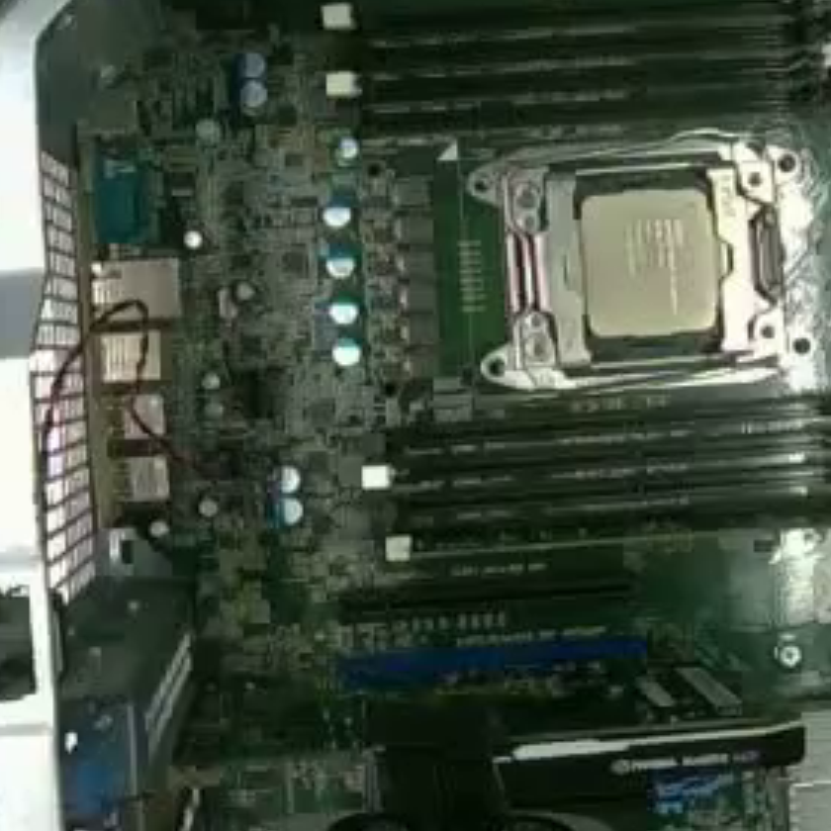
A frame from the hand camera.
Is the breadth of the square chip at (648, 238) smaller than 80 mm? Answer yes or no.
=> Yes.
depth from camera for the motherboard at (577, 372)
Report lengths in millimetres. Roughly is fine. Number only.
=> 354
